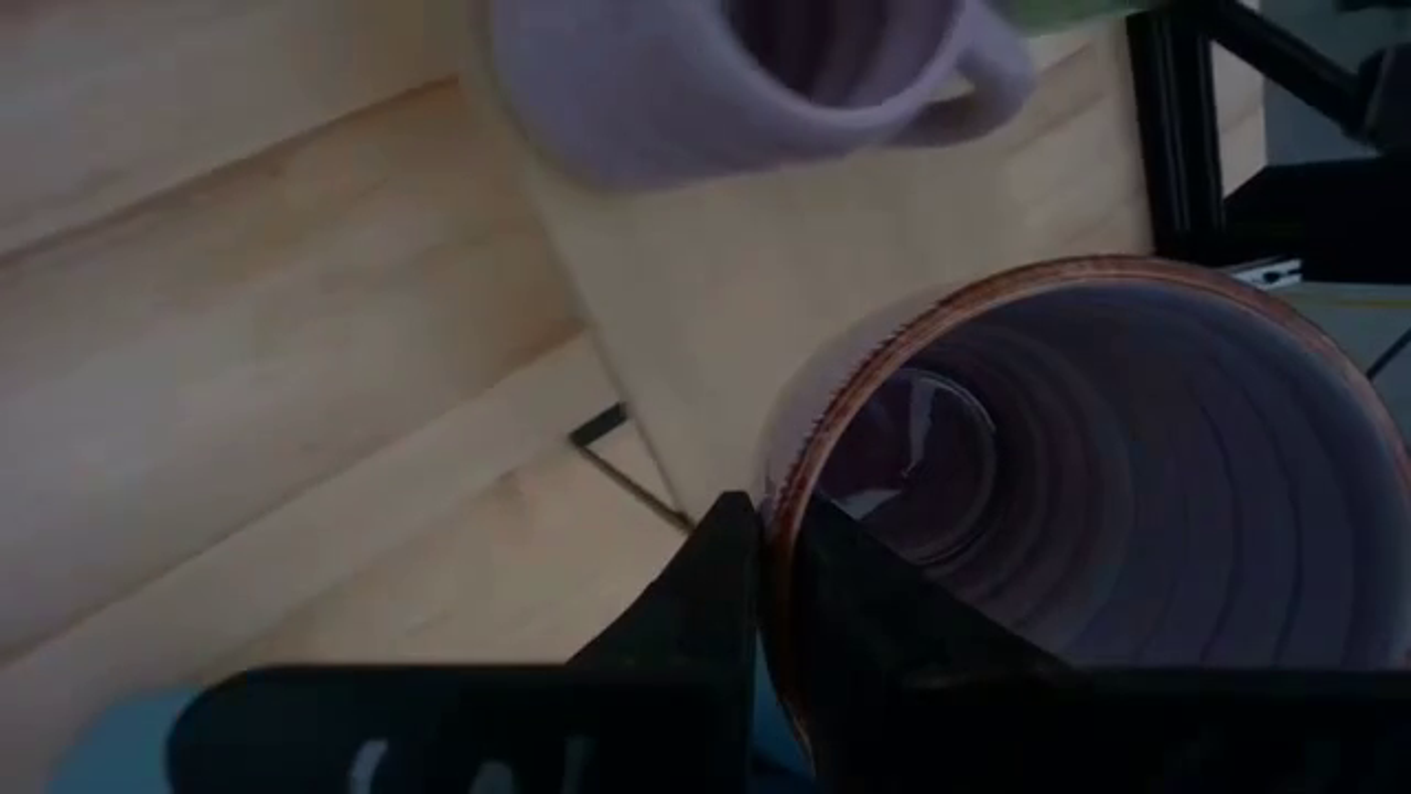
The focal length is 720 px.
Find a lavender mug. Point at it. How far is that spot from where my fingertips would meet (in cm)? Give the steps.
Where the fingertips would meet: at (777, 528), depth ≈ 11.0 cm
Lavender mug: at (669, 91), depth ≈ 14.9 cm
Forward = object depth - fingertip depth = 14.9 - 11.0 = 3.9 cm
Right of the fingertips ≈ -1.9 cm
Down from the fingertips ≈ -8.4 cm
Distance = √(forward² + right² + down²) = √(3.9² + (-1.9)² + (-8.4)²) = 9.5 cm
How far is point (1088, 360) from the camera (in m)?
0.13
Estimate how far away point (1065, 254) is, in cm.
58.0
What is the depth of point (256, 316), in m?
0.31
